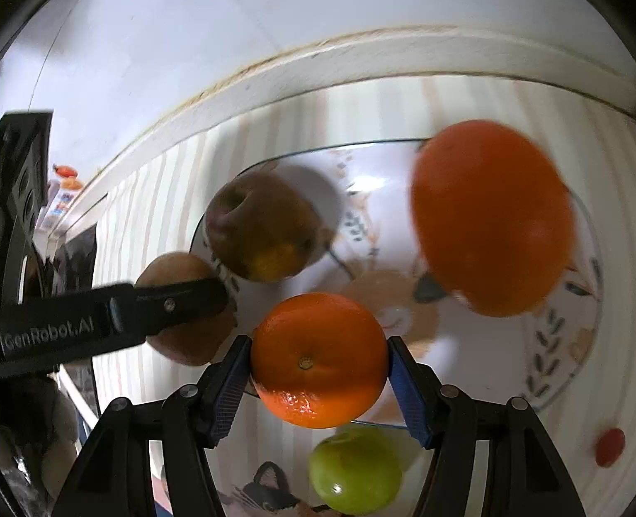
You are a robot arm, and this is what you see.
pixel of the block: not in this picture
measured depth of the green apple: 9.0 centimeters
viewer distance to the orange located at (318,359): 8.8 centimeters
the surface at (427,271) depth from viewpoint: 12.3 centimeters
the surface at (410,457) depth: 11.0 centimeters
